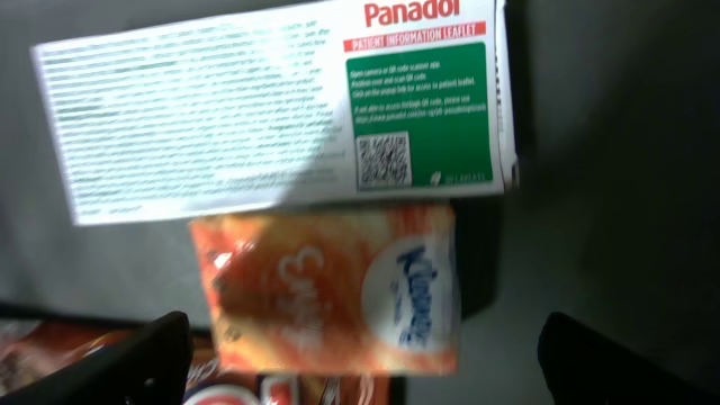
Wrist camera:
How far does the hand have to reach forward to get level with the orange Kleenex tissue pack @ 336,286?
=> 0.008 meters
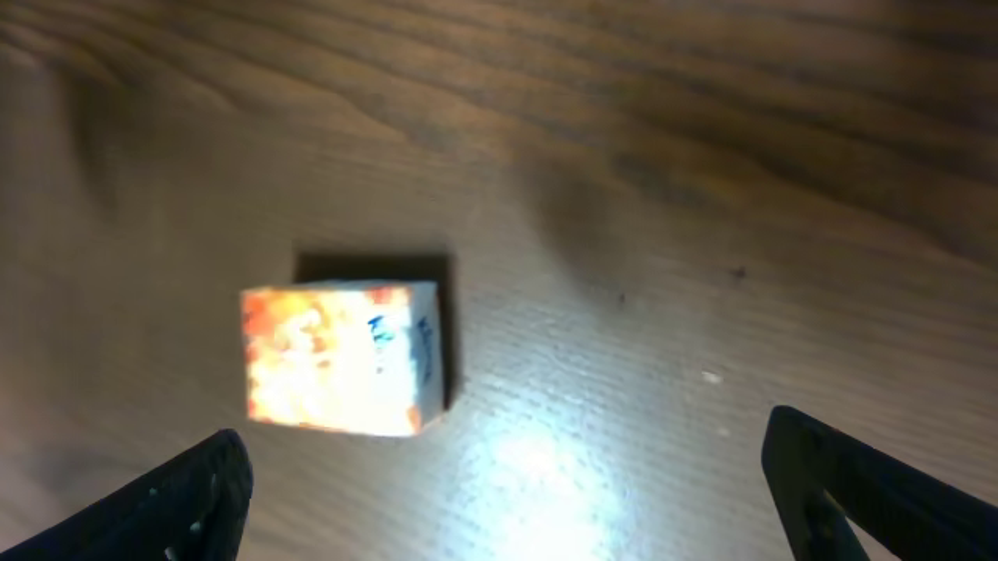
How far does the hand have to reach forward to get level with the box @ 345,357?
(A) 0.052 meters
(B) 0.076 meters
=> B
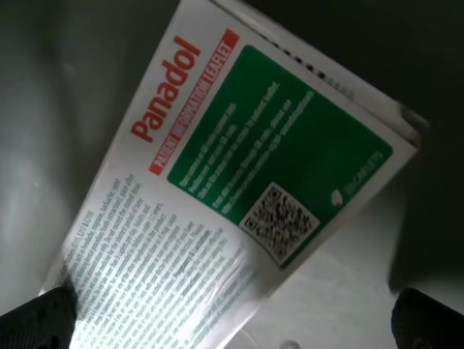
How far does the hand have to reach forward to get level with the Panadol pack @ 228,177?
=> 0.007 meters
